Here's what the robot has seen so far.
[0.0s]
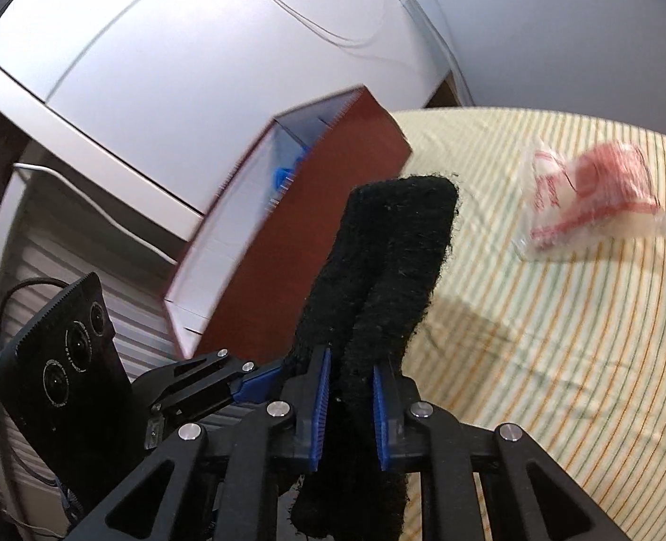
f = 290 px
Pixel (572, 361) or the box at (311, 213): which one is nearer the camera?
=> pixel (572, 361)
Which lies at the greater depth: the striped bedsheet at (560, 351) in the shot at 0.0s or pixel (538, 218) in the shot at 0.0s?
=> pixel (538, 218) in the shot at 0.0s
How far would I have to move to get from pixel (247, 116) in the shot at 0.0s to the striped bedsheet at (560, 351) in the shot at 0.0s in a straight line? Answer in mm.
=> 413
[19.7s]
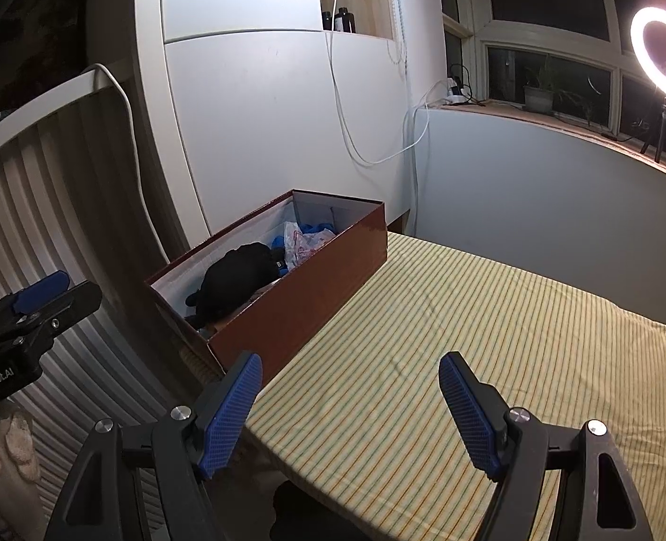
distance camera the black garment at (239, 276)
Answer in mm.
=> 330
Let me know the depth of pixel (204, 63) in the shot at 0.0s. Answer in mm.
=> 276
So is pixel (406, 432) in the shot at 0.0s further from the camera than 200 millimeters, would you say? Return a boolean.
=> False
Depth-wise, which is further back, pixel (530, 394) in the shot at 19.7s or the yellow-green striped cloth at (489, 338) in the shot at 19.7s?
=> yellow-green striped cloth at (489, 338) in the shot at 19.7s
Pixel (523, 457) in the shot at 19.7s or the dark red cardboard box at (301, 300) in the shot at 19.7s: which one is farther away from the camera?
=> dark red cardboard box at (301, 300) in the shot at 19.7s
